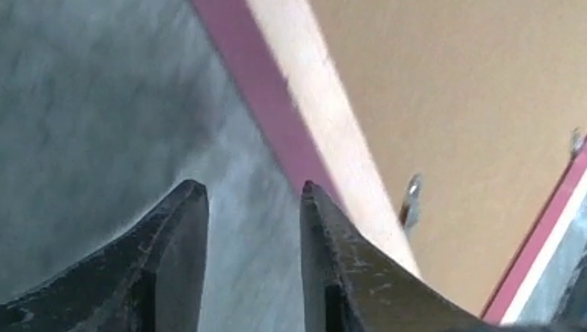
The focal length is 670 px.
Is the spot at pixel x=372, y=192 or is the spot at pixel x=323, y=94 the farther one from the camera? the spot at pixel x=372, y=192
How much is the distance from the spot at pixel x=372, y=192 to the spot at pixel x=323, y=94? 4.2 centimeters
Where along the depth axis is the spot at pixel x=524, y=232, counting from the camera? 30.2 centimeters
